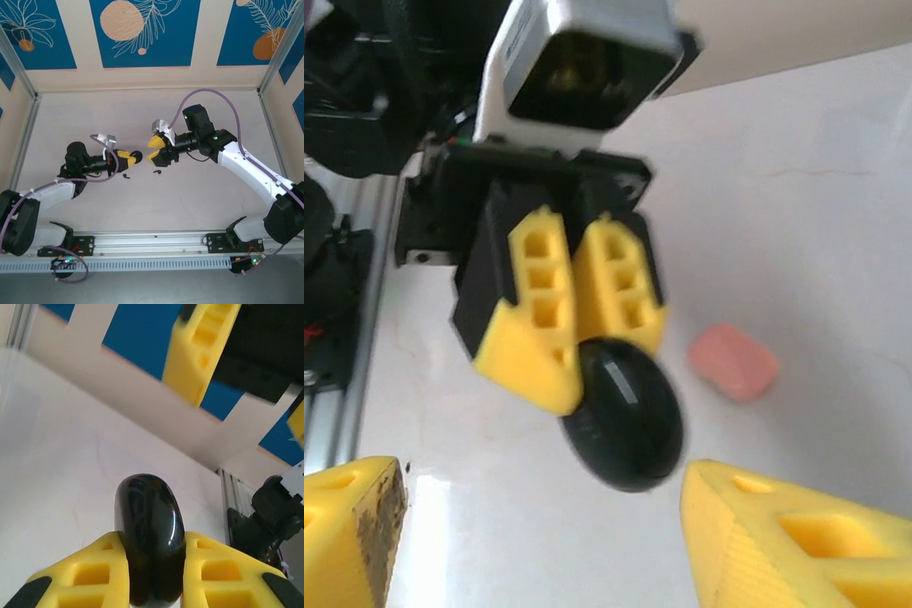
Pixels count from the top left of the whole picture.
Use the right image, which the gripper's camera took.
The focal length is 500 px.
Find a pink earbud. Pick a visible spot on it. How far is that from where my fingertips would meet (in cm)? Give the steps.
Where the fingertips would meet: pixel (543, 482), depth ≈ 9.4 cm
Pink earbud: pixel (733, 362), depth ≈ 35.2 cm
Forward = object depth - fingertip depth = 35.2 - 9.4 = 25.8 cm
Right of the fingertips ≈ 13.9 cm
Down from the fingertips ≈ 0.8 cm
Distance = sqrt(forward^2 + right^2 + down^2) = sqrt(25.8^2 + 13.9^2 + 0.8^2) = 29.3 cm
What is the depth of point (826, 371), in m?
0.354
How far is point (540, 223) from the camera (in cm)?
16.2
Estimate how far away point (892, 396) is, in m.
0.334
